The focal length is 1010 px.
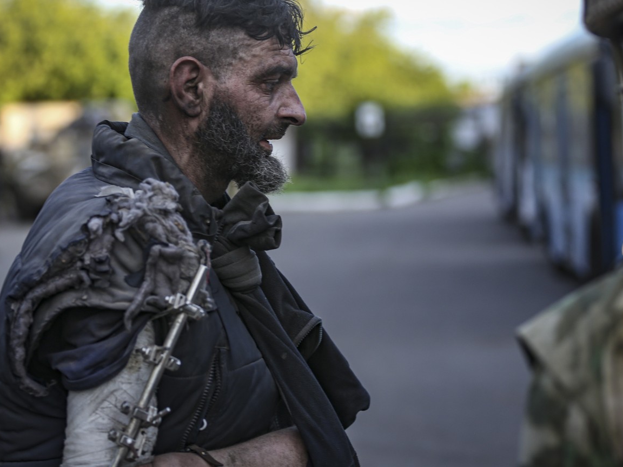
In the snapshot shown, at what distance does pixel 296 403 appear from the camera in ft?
6.51

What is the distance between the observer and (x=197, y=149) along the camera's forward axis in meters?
2.12

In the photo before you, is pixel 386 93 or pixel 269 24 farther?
pixel 386 93

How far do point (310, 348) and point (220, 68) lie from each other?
2.08 feet

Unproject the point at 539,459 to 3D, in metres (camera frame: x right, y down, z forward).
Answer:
(0.29, 0.29, 1.30)

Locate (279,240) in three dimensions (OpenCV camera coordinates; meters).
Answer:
(-0.06, 0.01, 2.04)

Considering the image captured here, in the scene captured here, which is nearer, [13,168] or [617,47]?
[617,47]

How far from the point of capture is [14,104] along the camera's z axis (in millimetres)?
39138

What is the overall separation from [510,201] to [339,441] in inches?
832

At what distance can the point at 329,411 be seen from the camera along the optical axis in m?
2.07

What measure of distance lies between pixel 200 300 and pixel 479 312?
8.70 metres

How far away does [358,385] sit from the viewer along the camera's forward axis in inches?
90.5

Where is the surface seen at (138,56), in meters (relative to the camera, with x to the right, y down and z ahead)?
(-0.36, -0.37, 2.09)

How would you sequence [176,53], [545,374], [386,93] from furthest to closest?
1. [386,93]
2. [176,53]
3. [545,374]

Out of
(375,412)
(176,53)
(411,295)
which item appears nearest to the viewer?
(176,53)

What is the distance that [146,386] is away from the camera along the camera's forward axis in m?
1.70

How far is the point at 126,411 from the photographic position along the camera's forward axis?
1.71m

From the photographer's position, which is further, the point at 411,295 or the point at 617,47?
the point at 411,295

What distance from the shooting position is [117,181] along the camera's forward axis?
193 cm

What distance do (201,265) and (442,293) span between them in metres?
10.2

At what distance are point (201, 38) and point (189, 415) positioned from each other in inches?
29.8

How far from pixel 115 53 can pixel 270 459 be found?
44026mm

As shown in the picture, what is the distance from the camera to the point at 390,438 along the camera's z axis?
590cm
